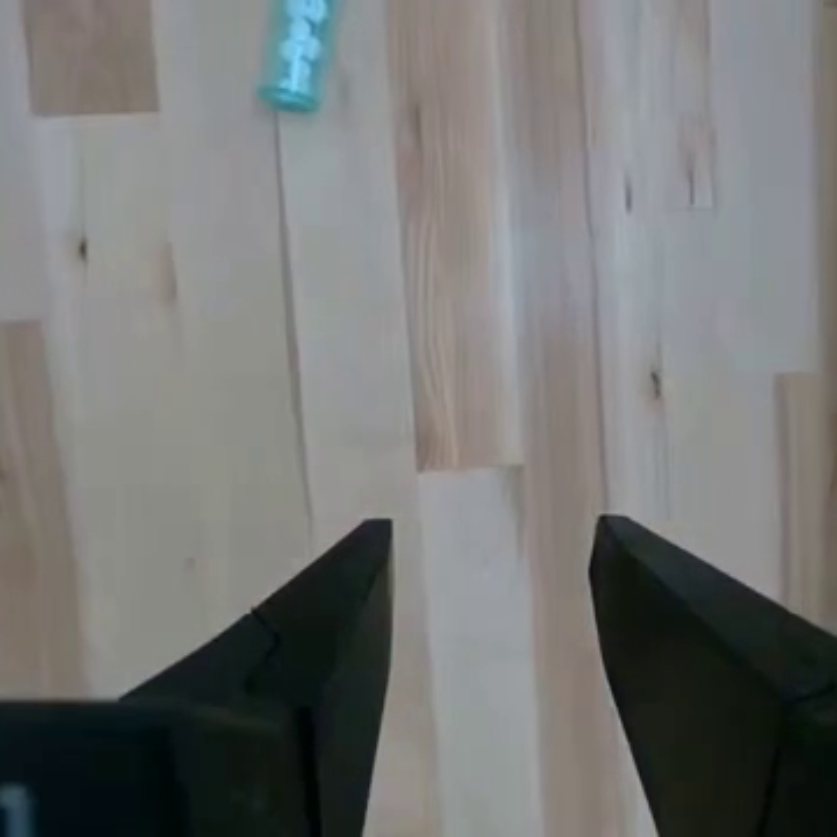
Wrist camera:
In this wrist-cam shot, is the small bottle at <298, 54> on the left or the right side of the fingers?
Left.
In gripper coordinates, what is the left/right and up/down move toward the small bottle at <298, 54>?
Left by 5.7 centimetres, up by 8.5 centimetres.
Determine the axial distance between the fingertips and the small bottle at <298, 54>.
Roughly 21.1 centimetres.
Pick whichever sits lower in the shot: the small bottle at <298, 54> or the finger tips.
The finger tips.
